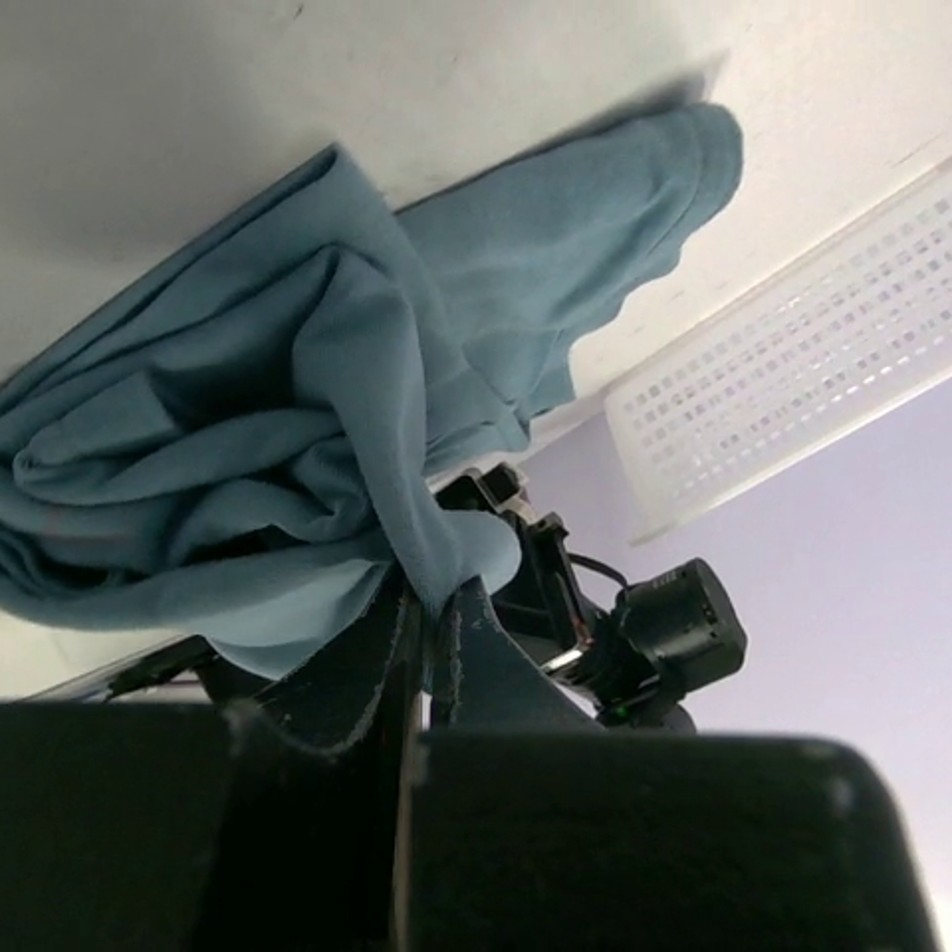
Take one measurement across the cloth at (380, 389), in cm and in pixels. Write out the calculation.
True span ≈ 17.9 cm
Edges: (46, 622), (740, 140)
Apparent span = sqrt((740 - 46)^2 + (622 - 140)^2) = 845 px
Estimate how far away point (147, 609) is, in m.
0.146
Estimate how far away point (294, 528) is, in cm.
14.6
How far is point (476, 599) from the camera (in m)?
0.118
